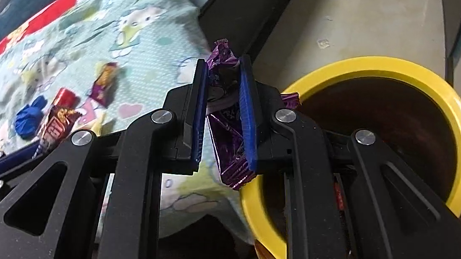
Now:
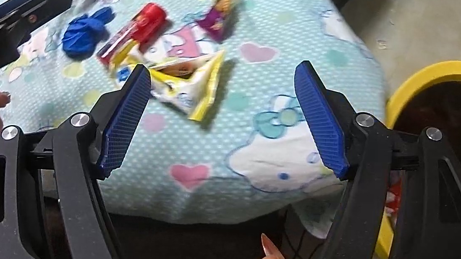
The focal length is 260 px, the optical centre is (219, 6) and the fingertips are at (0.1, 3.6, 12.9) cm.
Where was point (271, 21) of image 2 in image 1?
[141, 81]
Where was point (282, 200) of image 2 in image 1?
[167, 217]
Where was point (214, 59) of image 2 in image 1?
[96, 123]
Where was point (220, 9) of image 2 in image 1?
[99, 83]
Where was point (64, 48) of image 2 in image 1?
[18, 133]
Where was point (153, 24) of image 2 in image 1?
[65, 104]
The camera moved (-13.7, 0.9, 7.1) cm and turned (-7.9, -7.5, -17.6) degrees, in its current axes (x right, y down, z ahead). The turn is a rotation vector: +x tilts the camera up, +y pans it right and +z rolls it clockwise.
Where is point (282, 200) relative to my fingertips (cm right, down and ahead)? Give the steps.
In image 1: (167, 217)
Lens distortion: too large to triangulate
Depth ≈ 16.2 cm
Right of the camera ≈ 5.2 cm
Down from the camera ≈ 15.7 cm
Offset = (right, down, depth) − fingertips = (5.2, 15.7, 16.2) − (0.1, 3.6, 12.9) = (5.1, 12.1, 3.3) cm
Would the fingertips close on that exact spot? no
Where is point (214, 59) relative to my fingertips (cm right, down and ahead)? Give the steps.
In image 1: (96, 123)
Lens distortion: too large to triangulate
Depth ≈ 22.8 cm
Right of the camera = (x − centre x) × depth / focal length = (214 − 219) × 22.8 / 260 = -0.4 cm
Down from the camera = (y − centre y) × depth / focal length = (59 − 6) × 22.8 / 260 = 4.6 cm
Offset = (right, down, depth) − fingertips = (-0.4, 4.6, 22.8) − (0.1, 3.6, 12.9) = (-0.5, 1.0, 9.9) cm
Would the fingertips close on that exact spot? no
